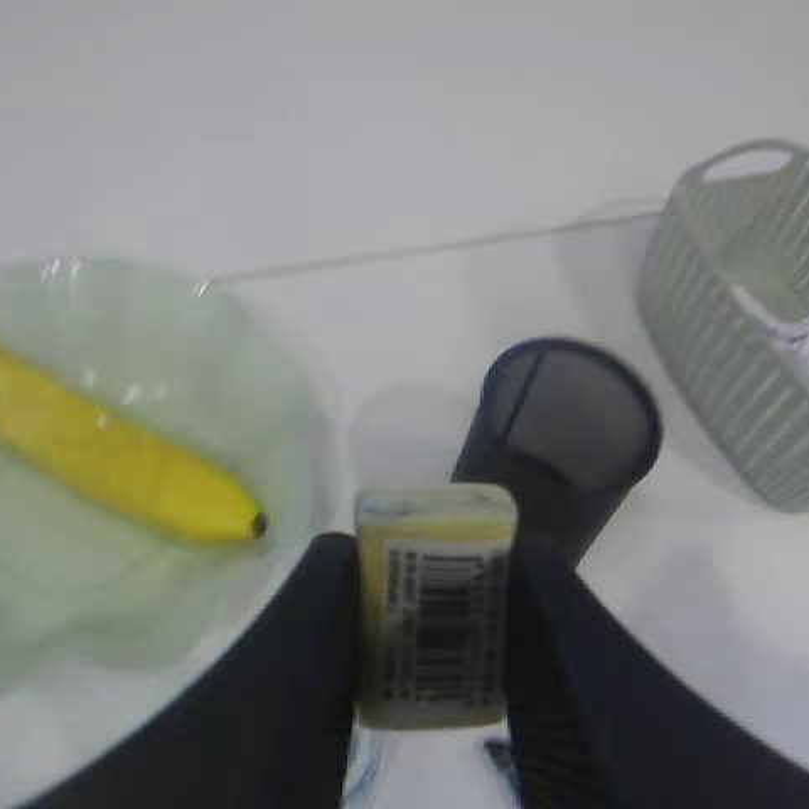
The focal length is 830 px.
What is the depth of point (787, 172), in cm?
53.2
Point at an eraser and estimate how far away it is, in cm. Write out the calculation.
Location: (433, 604)
Endpoints: (435, 486), (437, 729)
Apparent size = sqrt((437 - 435)**2 + (729 - 486)**2) = 243 px
Actual size ~ 3.4 cm
Distance from the camera = focal length * actual size / apparent size = 830 * 3.4 / 243 = 11.6 cm
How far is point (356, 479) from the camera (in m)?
0.443
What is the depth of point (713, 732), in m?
0.072
